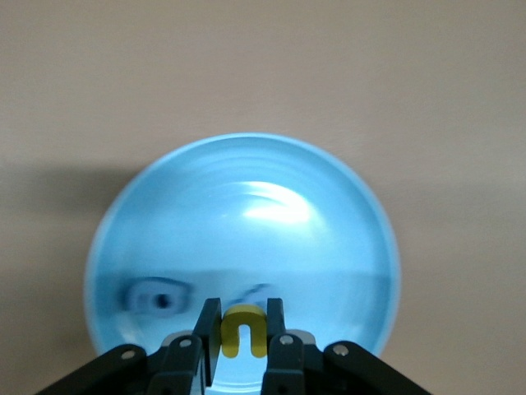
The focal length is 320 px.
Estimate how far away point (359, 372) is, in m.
0.10
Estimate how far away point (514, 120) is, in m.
0.25
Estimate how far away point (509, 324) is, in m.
0.26
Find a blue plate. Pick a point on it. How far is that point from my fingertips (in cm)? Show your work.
Where the fingertips would meet: pixel (243, 314), depth ≈ 16.4 cm
Blue plate: pixel (243, 217), depth ≈ 21.6 cm
Ahead = object depth - fingertip depth = 21.6 - 16.4 = 5.2 cm
Right of the fingertips ≈ -0.4 cm
Down from the fingertips ≈ -4.7 cm
Distance = sqrt(ahead^2 + right^2 + down^2) = sqrt(5.2^2 + (-0.4)^2 + (-4.7)^2) = 7.0 cm
